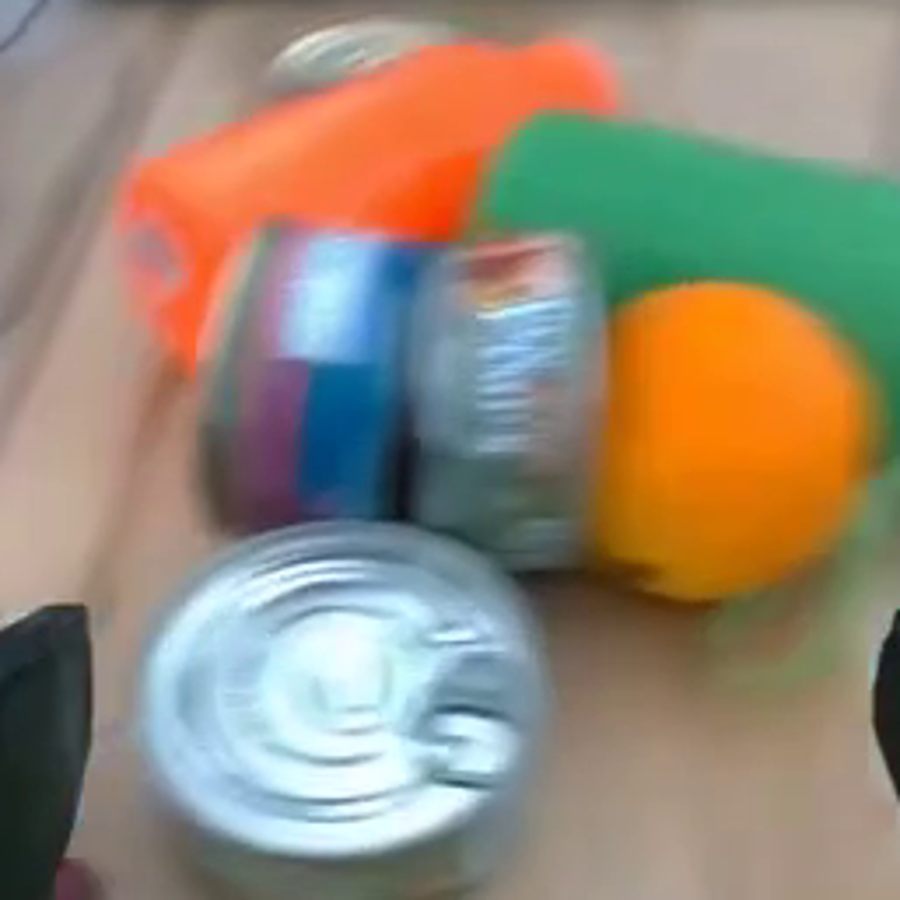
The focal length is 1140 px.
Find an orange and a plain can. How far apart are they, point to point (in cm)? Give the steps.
Orange: at (733, 435), depth ≈ 24.8 cm
Plain can: at (341, 716), depth ≈ 22.7 cm
Gap in the image plane ≈ 10.2 cm
Depth gap = 24.8 − 22.7 = 2.1 cm
Distance = √(gap in the image plane² + depth gap²) = √(10.2² + 2.1²) = 10.4 cm
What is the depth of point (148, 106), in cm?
52.1
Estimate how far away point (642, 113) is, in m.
0.496
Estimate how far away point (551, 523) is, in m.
0.250
